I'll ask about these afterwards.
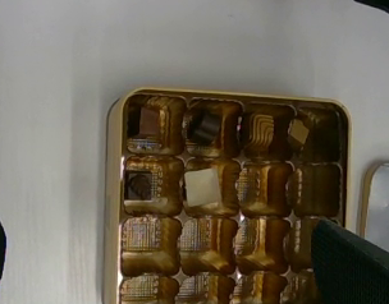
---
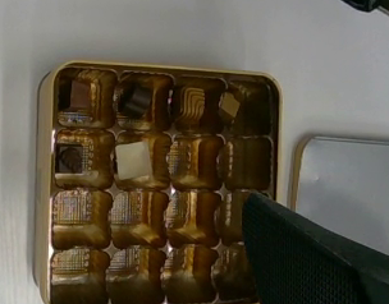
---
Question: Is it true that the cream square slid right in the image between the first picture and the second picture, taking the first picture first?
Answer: No.

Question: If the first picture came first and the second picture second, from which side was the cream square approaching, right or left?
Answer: Right.

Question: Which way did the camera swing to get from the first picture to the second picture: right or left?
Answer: Right.

